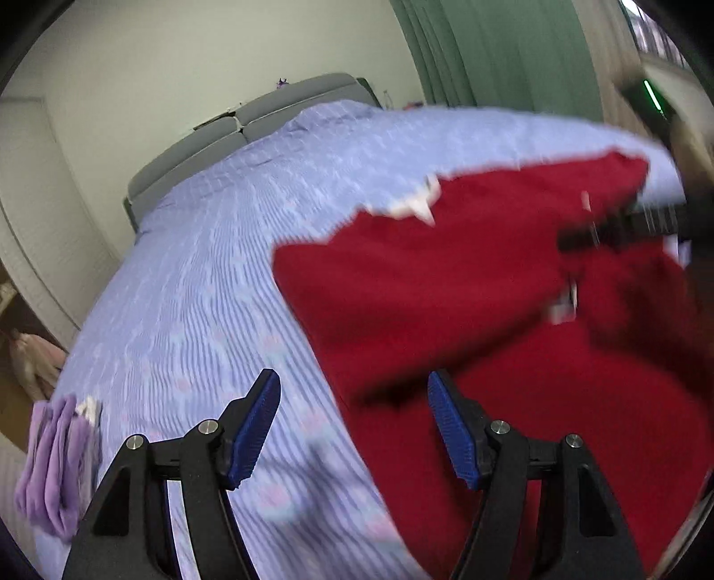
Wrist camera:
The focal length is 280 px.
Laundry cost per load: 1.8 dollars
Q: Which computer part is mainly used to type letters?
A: The keyboard
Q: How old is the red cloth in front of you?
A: I can't tell how old the red cloth is from a photo.
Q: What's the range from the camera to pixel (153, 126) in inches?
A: 48.5
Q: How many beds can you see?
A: One bed
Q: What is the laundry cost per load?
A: 1.8 dollars
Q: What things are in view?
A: A bed with a patterned sheet, a grey headboard, red cloth, folded purple cloth, green curtain and black gripper parts
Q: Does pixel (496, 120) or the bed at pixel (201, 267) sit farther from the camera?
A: pixel (496, 120)
